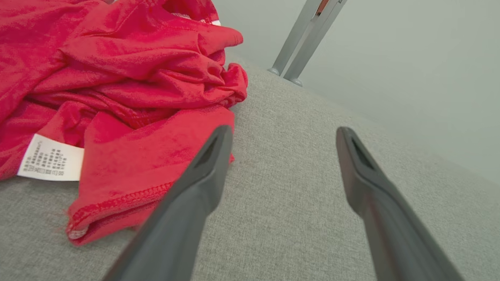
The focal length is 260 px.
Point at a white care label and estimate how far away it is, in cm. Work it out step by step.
Pixel: (52, 159)
Edge pixels: (48, 179), (55, 141)
Span in the image = sqrt((55 - 48)^2 + (179 - 141)^2) = 39 px
Real span: about 2.4 cm
Depth = focal length * real span / span in the image = 260 * 2.4 / 39 = 16.0 cm
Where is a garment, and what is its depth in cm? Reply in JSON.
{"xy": [74, 66], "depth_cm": 18.6}
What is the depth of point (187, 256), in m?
0.068
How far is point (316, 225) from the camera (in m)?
0.233
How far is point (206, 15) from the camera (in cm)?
31.0
